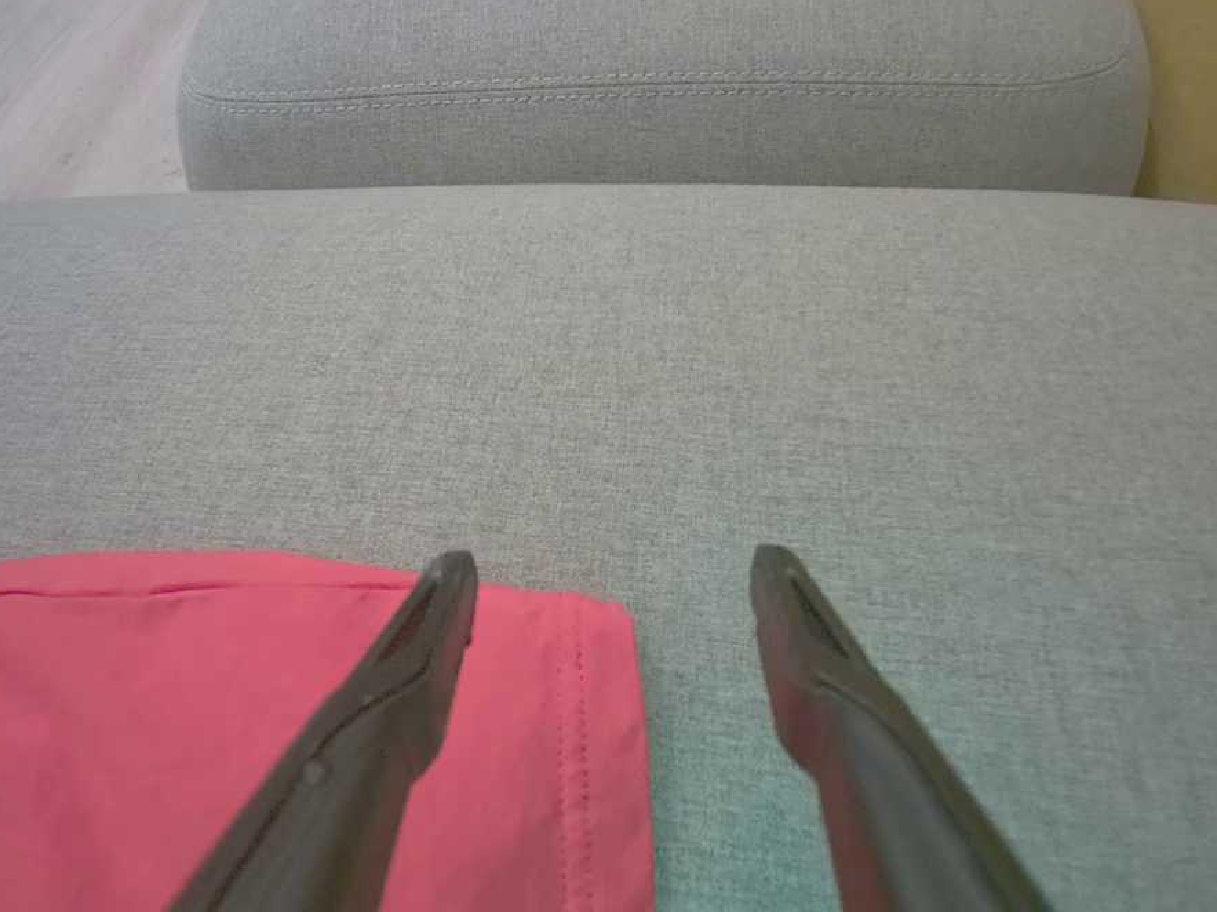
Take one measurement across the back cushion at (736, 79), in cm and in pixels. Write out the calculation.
Actual span ≈ 51.8 cm
Edges: (181, 79), (1150, 79)
Span in pixels = 1150 − 181 = 969 px
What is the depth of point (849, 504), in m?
0.169
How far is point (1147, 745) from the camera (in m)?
0.140
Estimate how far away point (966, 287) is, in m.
0.209
